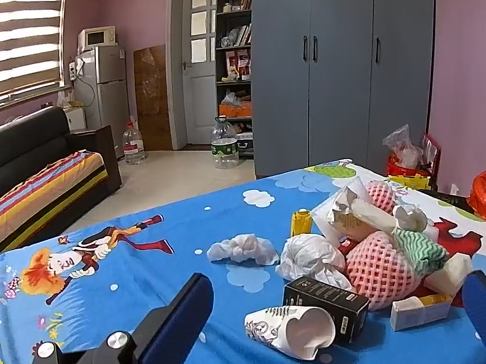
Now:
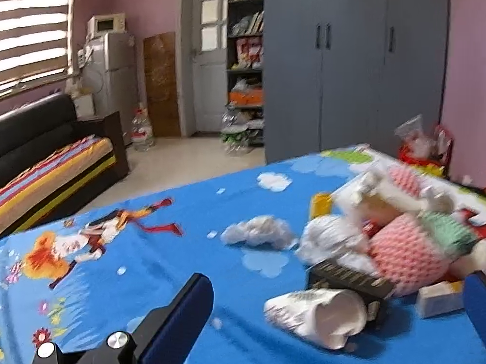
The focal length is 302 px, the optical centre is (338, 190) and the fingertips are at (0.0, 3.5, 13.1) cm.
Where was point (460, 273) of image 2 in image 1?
[434, 286]
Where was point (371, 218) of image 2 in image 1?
[347, 235]
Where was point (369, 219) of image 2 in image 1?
[345, 236]
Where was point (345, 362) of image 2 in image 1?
out of view
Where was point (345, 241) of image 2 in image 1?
[321, 258]
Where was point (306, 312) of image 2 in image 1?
[281, 326]
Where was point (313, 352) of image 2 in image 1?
[289, 363]
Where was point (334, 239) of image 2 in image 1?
[310, 257]
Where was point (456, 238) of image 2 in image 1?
[425, 255]
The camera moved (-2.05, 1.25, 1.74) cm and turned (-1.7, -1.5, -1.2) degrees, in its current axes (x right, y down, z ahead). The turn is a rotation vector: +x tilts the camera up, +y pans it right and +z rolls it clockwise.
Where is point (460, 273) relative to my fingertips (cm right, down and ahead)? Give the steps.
In image 1: (434, 286)
Lens distortion: too large to triangulate
Depth by eye ≈ 33.8 cm
Right of the camera ≈ 14.8 cm
Down from the camera ≈ 10.1 cm
Offset = (right, down, depth) − fingertips = (14.8, 10.1, 33.8) − (0.0, 3.5, 13.1) = (14.8, 6.6, 20.7) cm
Is that point where the fingertips would close? no
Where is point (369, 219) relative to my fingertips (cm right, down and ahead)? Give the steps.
In image 1: (345, 236)
Lens distortion: small
Corrected for the turn = (345, 236) rotated by (1.7, 1.5, 1.2) degrees = (352, 227)
Shift in x = 352 − 369 = -17 px
Pixels from centre = 352 − 338 = 14 px
Depth = (focal length × move right − pixels from centre × move ahead) / shift = (302 × (-2.05) − 14 × 1.74) / (-17) = (-619.1 − 24.36) / (-17) = -643.46 / (-17) = 37.9 cm
Right of the camera = (x − centre x) × depth / focal length = (369 − 338) × 37.9 / 302 = 3.9 cm
Down from the camera = (y − centre y) × depth / focal length = (219 − 190) × 37.9 / 302 = 3.6 cm
Offset = (right, down, depth) − fingertips = (3.9, 3.6, 37.9) − (0.0, 3.5, 13.1) = (3.9, 0.1, 24.8) cm
Is that point where the fingertips would close? no
